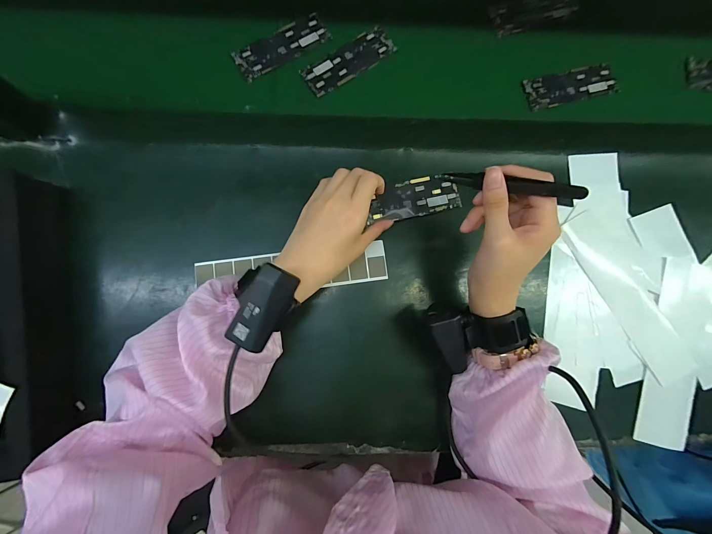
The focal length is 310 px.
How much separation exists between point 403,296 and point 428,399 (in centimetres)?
11.9

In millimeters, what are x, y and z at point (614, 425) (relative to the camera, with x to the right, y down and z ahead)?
(296, 181, 350)

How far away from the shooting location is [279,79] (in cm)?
38.2

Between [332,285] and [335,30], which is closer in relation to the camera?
[332,285]

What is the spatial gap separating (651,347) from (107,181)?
2.160ft

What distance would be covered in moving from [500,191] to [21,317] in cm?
44.8

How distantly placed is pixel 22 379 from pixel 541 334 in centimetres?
53.0

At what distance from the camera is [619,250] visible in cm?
37.2

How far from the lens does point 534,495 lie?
0.264 m

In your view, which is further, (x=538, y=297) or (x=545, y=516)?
(x=538, y=297)

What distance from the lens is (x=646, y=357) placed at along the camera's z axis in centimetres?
35.6

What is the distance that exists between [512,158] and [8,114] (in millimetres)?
572

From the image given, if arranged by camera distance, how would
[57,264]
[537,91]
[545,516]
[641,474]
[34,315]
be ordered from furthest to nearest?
1. [641,474]
2. [537,91]
3. [57,264]
4. [34,315]
5. [545,516]

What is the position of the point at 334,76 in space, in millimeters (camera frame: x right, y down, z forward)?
(-27, -239, 385)

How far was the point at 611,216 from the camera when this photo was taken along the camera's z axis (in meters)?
0.383

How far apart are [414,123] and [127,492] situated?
420 millimetres

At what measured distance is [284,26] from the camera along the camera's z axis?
390 millimetres

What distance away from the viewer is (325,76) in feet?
1.261

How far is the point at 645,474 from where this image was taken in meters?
0.523

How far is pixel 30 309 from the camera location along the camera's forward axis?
0.976 feet

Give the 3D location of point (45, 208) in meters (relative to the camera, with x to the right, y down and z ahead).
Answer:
(-0.332, -0.062, 0.327)

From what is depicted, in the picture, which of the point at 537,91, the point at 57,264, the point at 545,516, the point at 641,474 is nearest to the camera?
the point at 545,516

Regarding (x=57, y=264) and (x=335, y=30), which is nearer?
(x=57, y=264)
